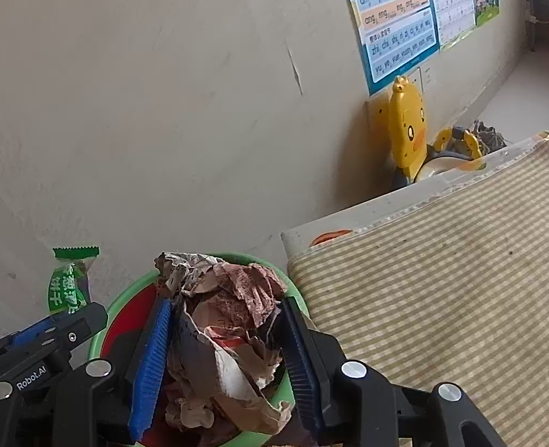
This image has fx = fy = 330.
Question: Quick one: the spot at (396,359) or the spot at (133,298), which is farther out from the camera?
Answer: The spot at (133,298)

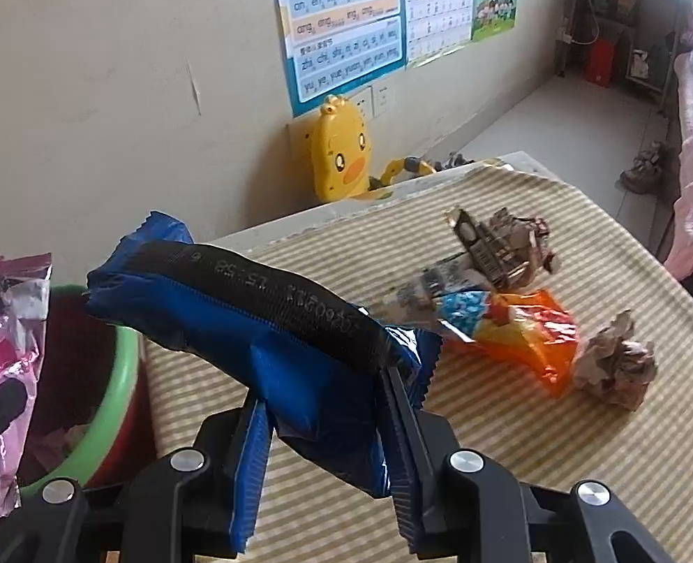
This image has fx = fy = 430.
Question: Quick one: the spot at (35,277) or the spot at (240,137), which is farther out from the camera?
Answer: The spot at (240,137)

